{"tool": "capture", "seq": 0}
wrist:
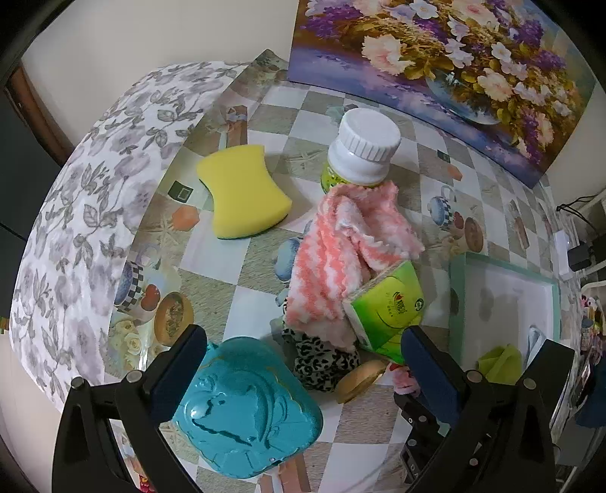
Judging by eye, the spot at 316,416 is 10.9 centimeters from the camera.
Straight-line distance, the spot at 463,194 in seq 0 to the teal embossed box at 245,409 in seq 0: 36.4 centimeters.
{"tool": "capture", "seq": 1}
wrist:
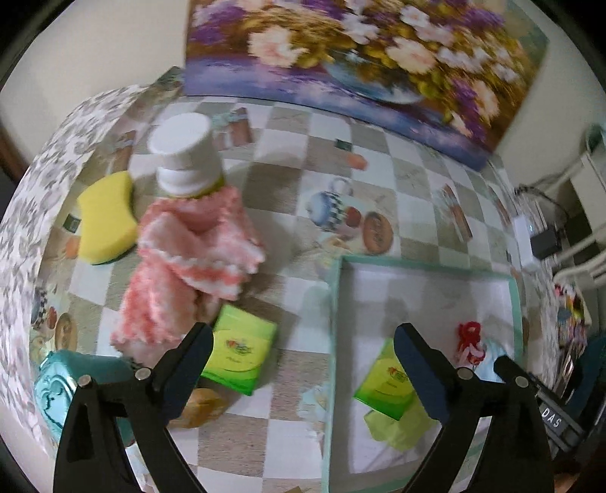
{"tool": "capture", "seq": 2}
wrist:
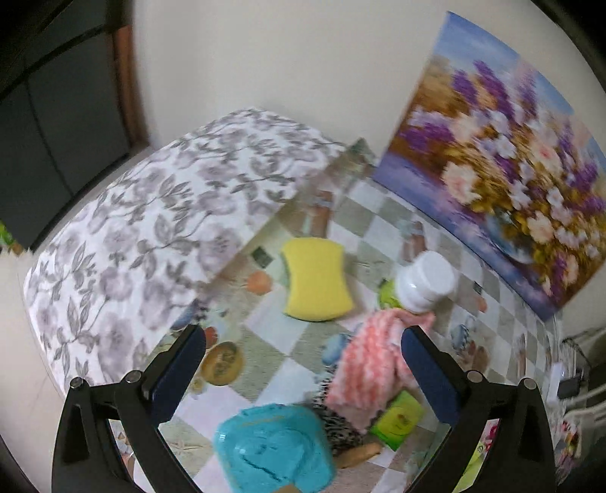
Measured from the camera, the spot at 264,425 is 13.2 centimeters away.
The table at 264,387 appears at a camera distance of 22.0 centimeters.
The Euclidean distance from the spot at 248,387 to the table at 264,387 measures 1.7 centimeters.
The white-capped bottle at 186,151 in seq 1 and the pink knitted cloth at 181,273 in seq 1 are 8.3 centimeters apart.
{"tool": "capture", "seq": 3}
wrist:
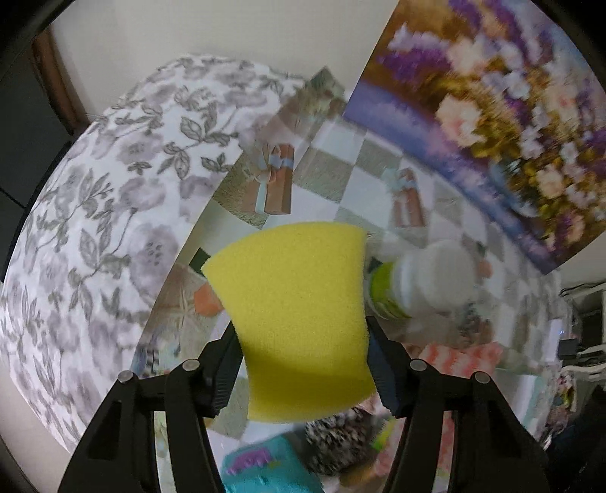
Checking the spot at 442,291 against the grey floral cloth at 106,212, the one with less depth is the spot at 442,291.
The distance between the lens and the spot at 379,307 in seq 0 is 16.1 centimeters.
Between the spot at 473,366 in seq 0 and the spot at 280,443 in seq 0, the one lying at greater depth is the spot at 473,366 in seq 0.
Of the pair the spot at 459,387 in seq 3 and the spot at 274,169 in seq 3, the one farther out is the spot at 274,169 in seq 3.
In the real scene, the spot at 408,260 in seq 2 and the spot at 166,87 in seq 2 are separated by 105.4 centimeters, point to point.
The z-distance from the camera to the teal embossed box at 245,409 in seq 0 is 10.3 centimeters.
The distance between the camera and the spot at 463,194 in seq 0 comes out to 27.4 centimeters.
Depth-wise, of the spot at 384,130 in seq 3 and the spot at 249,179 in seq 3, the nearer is the spot at 249,179 in seq 3.
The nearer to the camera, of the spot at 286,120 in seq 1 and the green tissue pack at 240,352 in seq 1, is the green tissue pack at 240,352 in seq 1.
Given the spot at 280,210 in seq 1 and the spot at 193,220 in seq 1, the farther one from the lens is the spot at 280,210 in seq 1.
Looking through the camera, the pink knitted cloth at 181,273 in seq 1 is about 14.4 centimeters away.
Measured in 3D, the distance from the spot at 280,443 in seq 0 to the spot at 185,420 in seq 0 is 5.5 centimeters.
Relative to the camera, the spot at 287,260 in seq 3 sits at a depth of 9.7 centimeters.
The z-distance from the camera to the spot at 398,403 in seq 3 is 6.0 centimeters.
